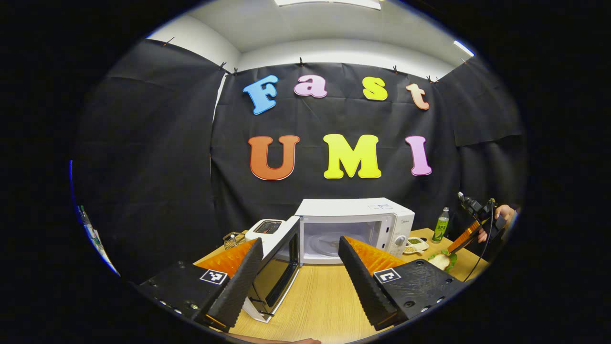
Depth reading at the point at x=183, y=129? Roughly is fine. ~26 inches
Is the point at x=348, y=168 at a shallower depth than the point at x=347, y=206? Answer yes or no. no
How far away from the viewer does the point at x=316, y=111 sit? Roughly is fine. ~35 inches
